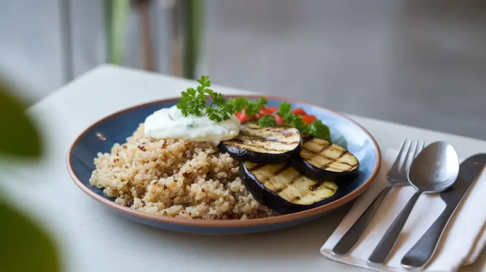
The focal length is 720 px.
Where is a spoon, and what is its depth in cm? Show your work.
Pixel: (425, 181)
Edge pixels: (371, 266), (449, 144)
Size in the image = sqrt((449 - 371)**2 + (266 - 144)**2) = 145 px
Real size ~ 12.6 cm
Distance = focal length * real size / size in the image = 720 * 12.6 / 145 = 62.6 cm
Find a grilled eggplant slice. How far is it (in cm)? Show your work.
Pixel: (285, 187)
Edge pixels: (239, 175), (336, 199)
Size in the image = sqrt((336 - 239)**2 + (199 - 175)**2) = 100 px
Real size ~ 7.9 cm
Distance = focal length * real size / size in the image = 720 * 7.9 / 100 = 56.9 cm
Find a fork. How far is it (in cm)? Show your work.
Pixel: (395, 181)
Edge pixels: (339, 254), (419, 140)
Size in the image = sqrt((419 - 339)**2 + (254 - 140)**2) = 139 px
Real size ~ 11.6 cm
Distance = focal length * real size / size in the image = 720 * 11.6 / 139 = 60.1 cm
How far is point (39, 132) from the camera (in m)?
0.297
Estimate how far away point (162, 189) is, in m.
0.576
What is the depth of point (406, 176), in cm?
63.8
